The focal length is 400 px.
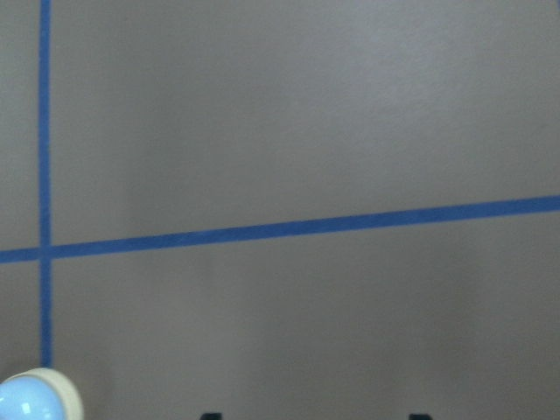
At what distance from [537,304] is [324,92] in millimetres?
203

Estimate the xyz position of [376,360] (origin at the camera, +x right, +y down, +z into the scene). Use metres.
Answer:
(0.064, 0.101, 0.267)

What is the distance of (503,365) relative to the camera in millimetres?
255

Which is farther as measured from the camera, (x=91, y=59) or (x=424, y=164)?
(x=91, y=59)

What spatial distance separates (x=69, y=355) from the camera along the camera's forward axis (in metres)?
0.295

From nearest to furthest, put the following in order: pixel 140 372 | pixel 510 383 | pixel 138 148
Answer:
1. pixel 510 383
2. pixel 140 372
3. pixel 138 148

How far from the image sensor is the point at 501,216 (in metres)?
0.269

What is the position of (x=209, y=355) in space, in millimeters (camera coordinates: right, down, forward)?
(-49, 103, 282)

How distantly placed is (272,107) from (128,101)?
0.117 metres

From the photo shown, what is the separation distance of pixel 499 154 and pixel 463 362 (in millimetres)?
141

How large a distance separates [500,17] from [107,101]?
306 mm

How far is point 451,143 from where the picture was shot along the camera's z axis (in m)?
0.282

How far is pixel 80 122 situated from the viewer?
1.068 ft

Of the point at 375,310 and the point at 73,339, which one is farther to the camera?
the point at 73,339

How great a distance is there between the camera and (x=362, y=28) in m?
0.304

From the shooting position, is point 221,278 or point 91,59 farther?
point 91,59

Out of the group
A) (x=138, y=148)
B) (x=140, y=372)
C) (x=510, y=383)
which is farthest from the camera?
(x=138, y=148)

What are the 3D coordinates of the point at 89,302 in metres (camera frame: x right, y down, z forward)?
(-0.141, 0.069, 0.298)

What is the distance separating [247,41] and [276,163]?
10.1 centimetres

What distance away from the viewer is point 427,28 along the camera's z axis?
0.298 metres

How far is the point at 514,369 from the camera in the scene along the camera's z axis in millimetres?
254

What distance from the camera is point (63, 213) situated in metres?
0.313

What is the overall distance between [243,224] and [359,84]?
0.437ft
